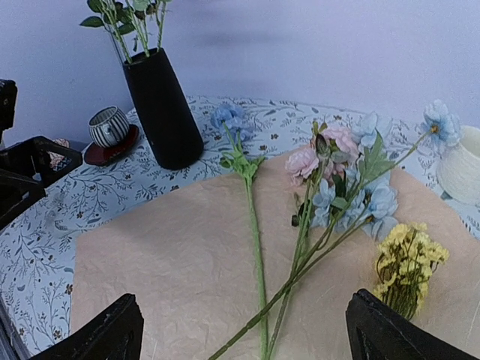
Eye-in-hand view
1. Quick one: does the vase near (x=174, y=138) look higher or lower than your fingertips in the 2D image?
Higher
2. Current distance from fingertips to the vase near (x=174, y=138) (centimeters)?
36.9 centimeters
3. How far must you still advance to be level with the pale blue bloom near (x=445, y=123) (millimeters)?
183 millimeters
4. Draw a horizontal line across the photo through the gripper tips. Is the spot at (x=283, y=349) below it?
Yes
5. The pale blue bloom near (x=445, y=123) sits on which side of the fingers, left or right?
Right
